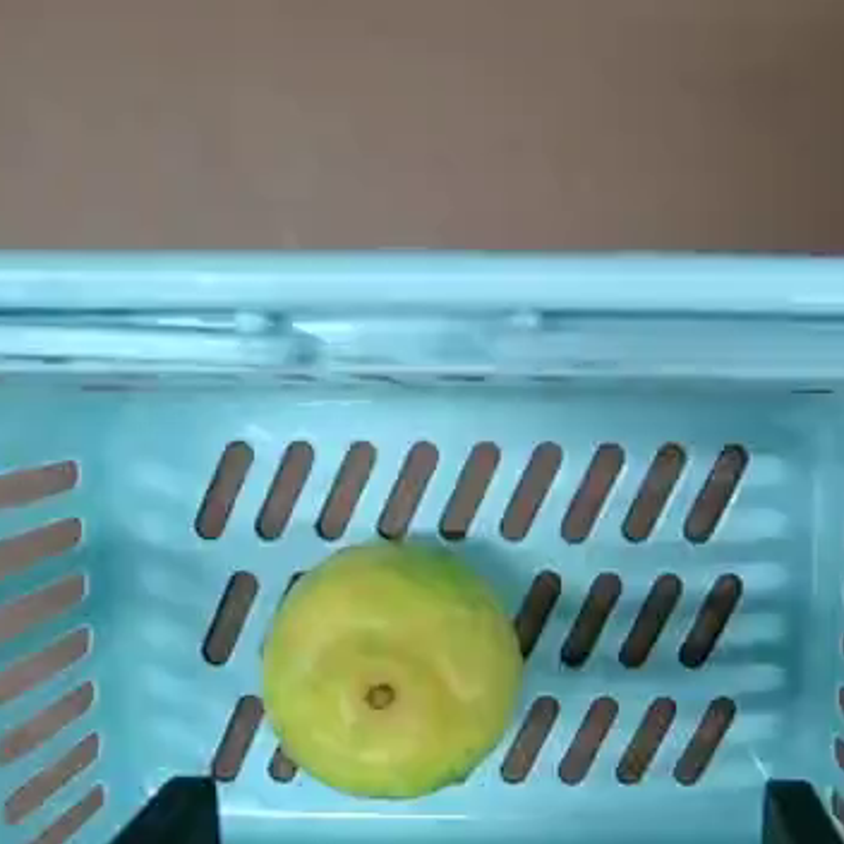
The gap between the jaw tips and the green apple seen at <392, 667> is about 12.5 centimetres.
